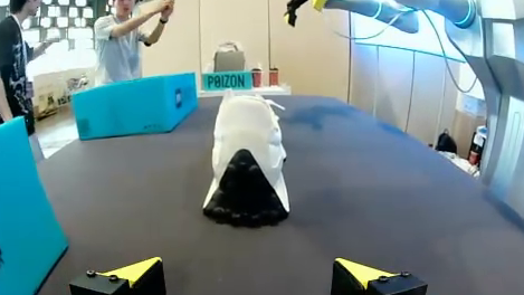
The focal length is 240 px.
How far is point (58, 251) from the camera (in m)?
0.171
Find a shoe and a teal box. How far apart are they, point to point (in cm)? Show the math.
Shoe: pixel (247, 194), depth ~ 21.9 cm
Teal box: pixel (151, 105), depth ~ 52.8 cm
Gap in the image plane ~ 30.3 cm
Depth gap = 52.8 - 21.9 = 30.9 cm
Total distance = sqrt(gap in the image plane**2 + depth gap**2) = sqrt(30.3**2 + 30.9**2) = 43.3 cm
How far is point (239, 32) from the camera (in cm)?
216.7
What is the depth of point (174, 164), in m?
0.377
